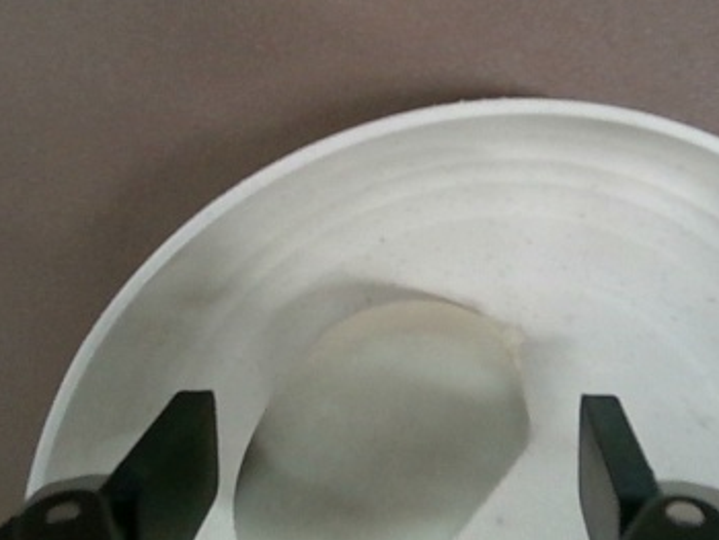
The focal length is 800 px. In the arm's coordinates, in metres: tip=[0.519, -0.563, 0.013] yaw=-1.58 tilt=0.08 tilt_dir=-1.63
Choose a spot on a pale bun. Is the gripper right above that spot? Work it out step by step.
Pale bun: pixel (379, 434)
Going straight down, the gripper lands at: (396, 455)
Gap right in the image ≈ -0.003 m
Gap up in the image ≈ 0.009 m
Image right, in the arm's axes = (cos(yaw), sin(yaw)) = (cos(-1.58), sin(-1.58)) = (-0.009, -1.000)
Image up, in the arm's axes = (-sin(yaw), cos(yaw)) = (1.000, -0.009)
Move = gap right × image right + gap up × image up = -0.003 × (-0.009, -1.000) + 0.009 × (1.000, -0.009) = (0.009, 0.003) m
New position = tip + move = (0.519, -0.563) + (0.009, 0.003) = (0.528, -0.560) m
Length of the move = √(0.009² + 0.003²) = 0.009 m
Lined up (within 0.02 m)? 0.009 < 0.02, so yes
